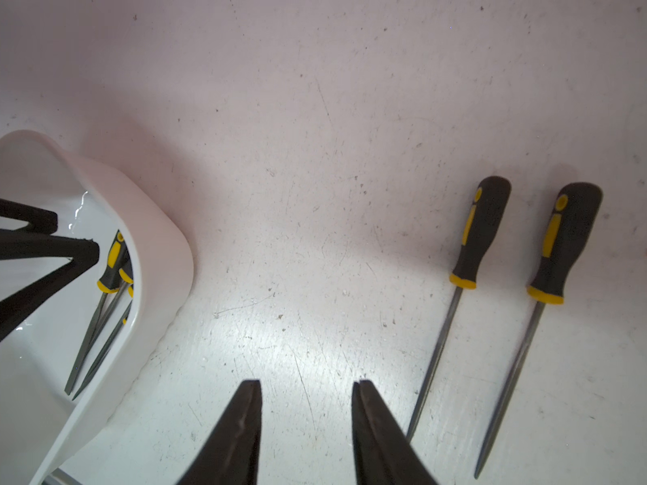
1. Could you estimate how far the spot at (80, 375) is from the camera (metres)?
Approximately 0.253 metres
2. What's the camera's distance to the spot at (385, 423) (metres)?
Approximately 0.073 metres
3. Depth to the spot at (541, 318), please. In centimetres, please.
Approximately 16.7 centimetres
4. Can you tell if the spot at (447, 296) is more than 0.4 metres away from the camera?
Nope
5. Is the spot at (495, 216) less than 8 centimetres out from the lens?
Nope
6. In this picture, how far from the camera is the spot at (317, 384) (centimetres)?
Approximately 19.9 centimetres
